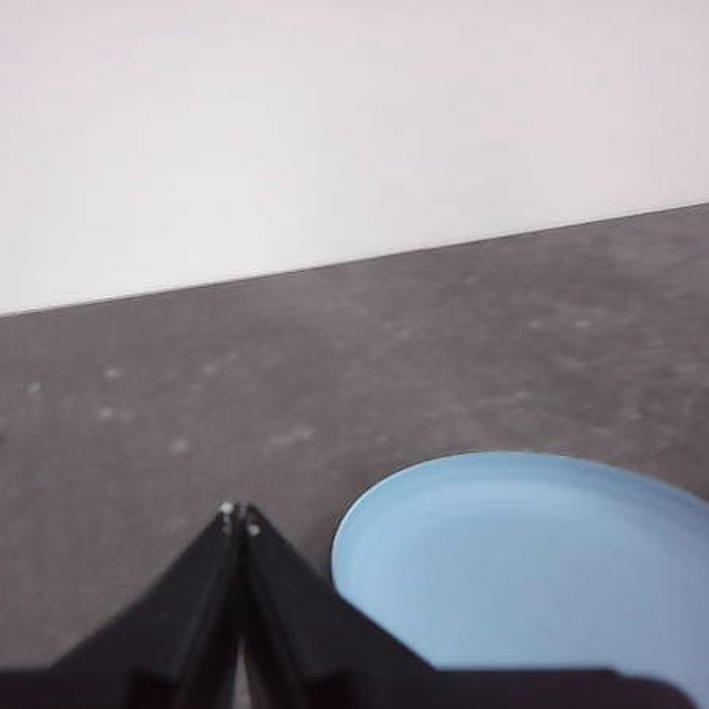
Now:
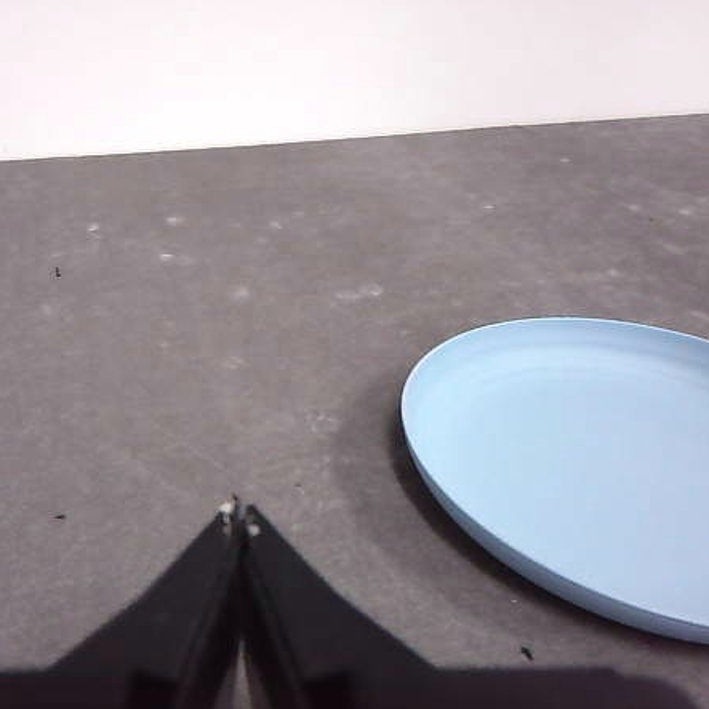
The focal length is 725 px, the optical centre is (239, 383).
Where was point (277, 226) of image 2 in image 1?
[212, 371]
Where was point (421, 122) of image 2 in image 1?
[339, 253]
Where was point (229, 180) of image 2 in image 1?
[164, 325]
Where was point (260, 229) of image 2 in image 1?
[195, 376]
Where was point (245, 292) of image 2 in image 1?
[184, 444]
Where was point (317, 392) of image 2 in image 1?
hidden
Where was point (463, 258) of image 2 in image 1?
[385, 390]
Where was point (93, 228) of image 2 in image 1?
[35, 388]
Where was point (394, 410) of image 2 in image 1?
[330, 559]
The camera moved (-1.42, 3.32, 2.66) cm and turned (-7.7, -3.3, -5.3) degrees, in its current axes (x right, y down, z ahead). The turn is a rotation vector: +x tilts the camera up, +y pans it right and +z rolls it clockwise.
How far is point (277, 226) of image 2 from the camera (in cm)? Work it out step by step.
Same point in image 1: (212, 371)
Lens distortion: small
Without the rotation = (212, 371) rotated by (7.7, 3.3, 5.3) degrees = (259, 272)
Shift in y = 272 − 226 = 46 px
Pixels from centre = 272 − 383 = -111 px
Depth = (focal length × move down − pixels from centre × move ahead) / shift = (725 × 3.32 − (-111) × 2.66) / 46 = (2407 − (-295.26)) / 46 = 2702.26 / 46 = 58.7 cm
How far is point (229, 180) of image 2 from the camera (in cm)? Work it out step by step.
Same point in image 1: (164, 325)
Lens distortion: small
Without the rotation = (164, 325) rotated by (7.7, 3.3, 5.3) degrees = (215, 221)
Shift in y = 221 − 180 = 41 px
Pixels from centre = 221 − 383 = -162 px
Depth = (focal length × move down − pixels from centre × move ahead) / shift = (725 × 3.32 − (-162) × 2.66) / 41 = (2407 − (-430.92)) / 41 = 2837.92 / 41 = 69.2 cm
